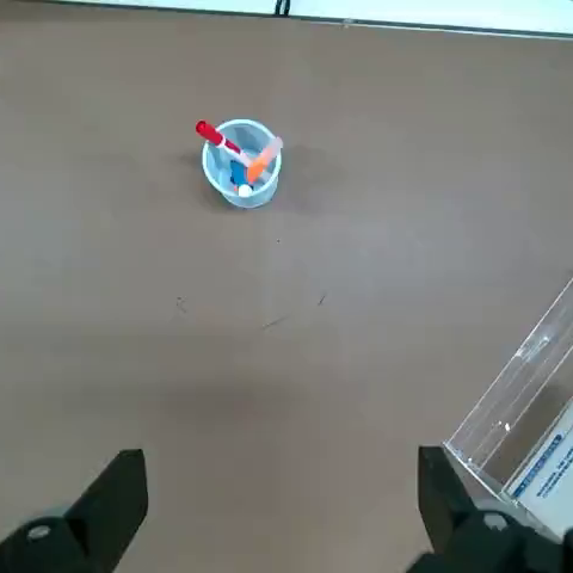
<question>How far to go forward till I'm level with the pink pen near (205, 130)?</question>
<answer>Roughly 36.8 centimetres.</answer>
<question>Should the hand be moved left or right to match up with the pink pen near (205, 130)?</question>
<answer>Left, no doubt.</answer>
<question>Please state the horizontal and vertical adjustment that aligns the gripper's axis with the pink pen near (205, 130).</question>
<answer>Shift 10.8 centimetres to the left and 18.5 centimetres up.</answer>
